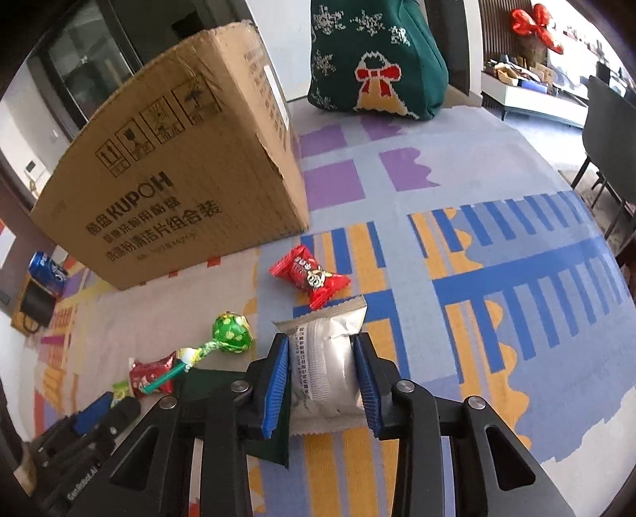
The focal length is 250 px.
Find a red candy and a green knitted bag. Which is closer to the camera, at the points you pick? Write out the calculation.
Red candy: pixel (299, 268), depth ≈ 14.6 cm
Green knitted bag: pixel (394, 72), depth ≈ 18.0 cm
Depths: 14.6 < 18.0
Answer: red candy
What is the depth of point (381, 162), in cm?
20.4
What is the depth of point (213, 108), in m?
0.086
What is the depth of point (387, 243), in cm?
15.9
